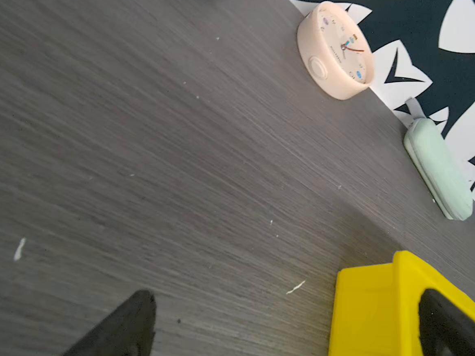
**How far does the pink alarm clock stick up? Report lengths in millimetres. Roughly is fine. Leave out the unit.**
39

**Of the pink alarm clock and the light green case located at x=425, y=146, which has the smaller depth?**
pink alarm clock

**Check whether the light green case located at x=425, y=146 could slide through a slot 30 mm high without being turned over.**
no

